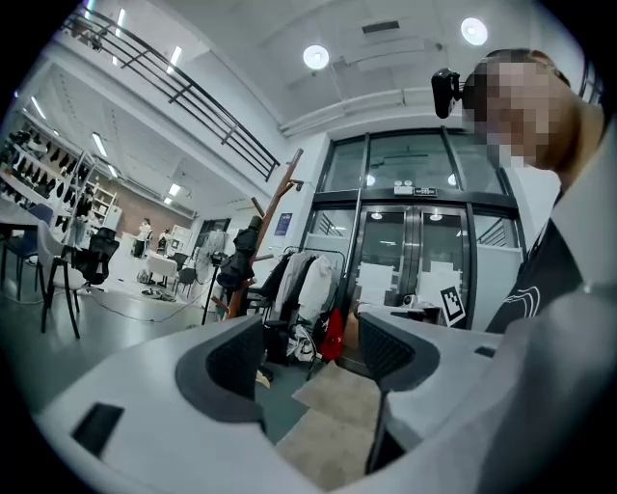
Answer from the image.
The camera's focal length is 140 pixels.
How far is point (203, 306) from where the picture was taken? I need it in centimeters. 234.4 cm.
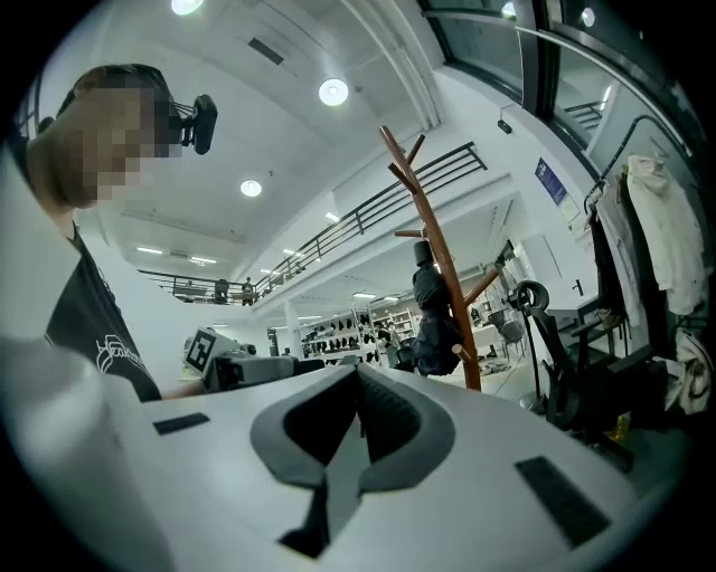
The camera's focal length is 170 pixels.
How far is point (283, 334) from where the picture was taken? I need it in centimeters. 762.2 cm.
